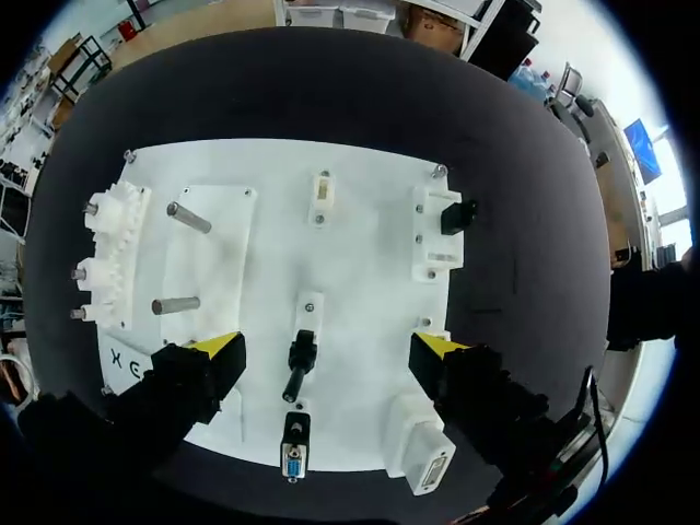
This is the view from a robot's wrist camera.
1. How much larger is the depth of the white rectangular fixture board near x=361, y=164 than that of the spot at x=421, y=248? Use metres. Answer in JSON.
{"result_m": 0.023}
2. How far are the white rectangular fixture board near x=361, y=164 and the spot at x=486, y=326 from each other? Use metres. Answer in JSON.
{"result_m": 0.160}
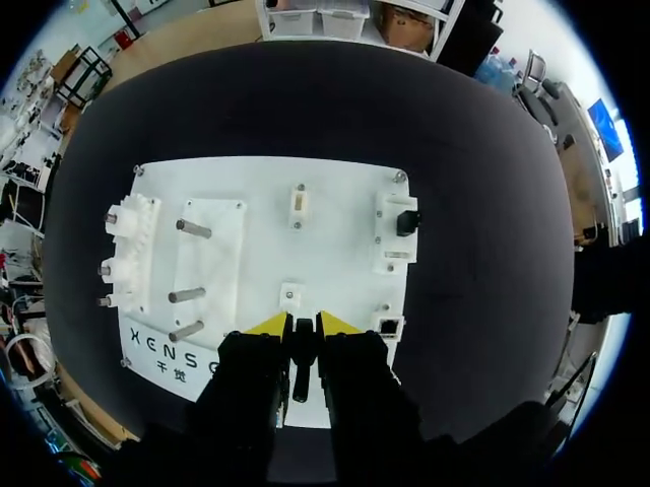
3. How far are the spot at x=153, y=130 and the spot at x=446, y=274 from each other? Use metres. Answer in JSON.
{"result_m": 0.374}
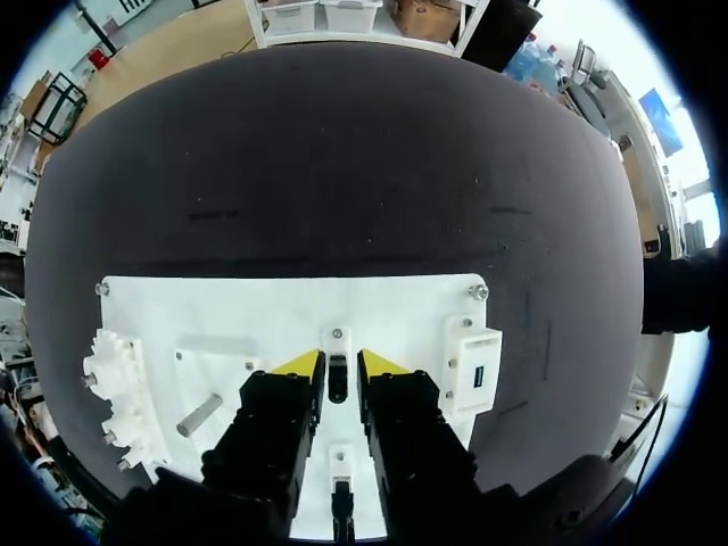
4. How far are the small black USB connector near x=337, y=381 and the USB socket near x=479, y=370 from each other? Use metres. Answer in JSON.
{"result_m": 0.075}
